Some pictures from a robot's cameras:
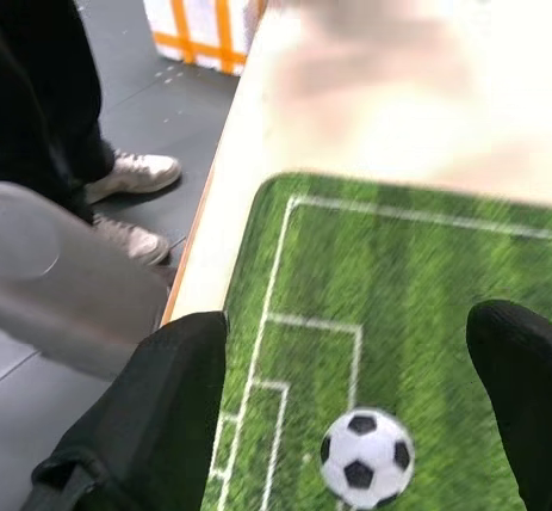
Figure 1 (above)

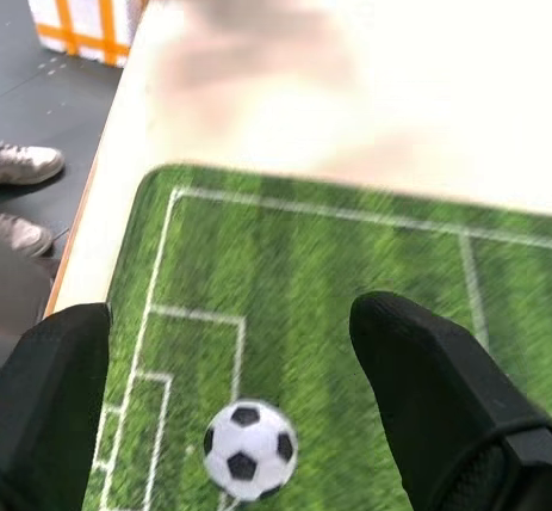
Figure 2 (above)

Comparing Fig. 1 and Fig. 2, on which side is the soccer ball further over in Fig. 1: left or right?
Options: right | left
right
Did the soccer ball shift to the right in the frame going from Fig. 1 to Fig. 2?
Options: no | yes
no
